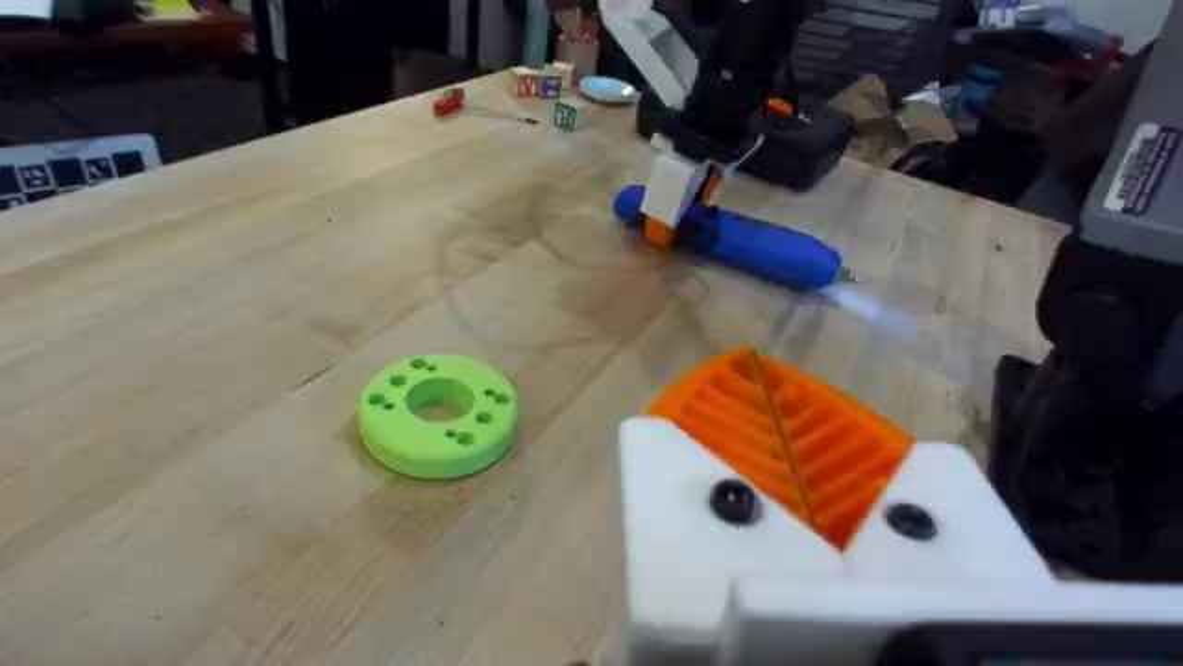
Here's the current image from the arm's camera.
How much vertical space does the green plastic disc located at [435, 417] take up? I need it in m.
0.021 metres

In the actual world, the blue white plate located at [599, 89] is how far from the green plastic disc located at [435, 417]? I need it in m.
0.672 metres

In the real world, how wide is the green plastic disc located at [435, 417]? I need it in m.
0.085 metres

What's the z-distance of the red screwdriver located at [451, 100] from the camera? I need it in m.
0.819 metres

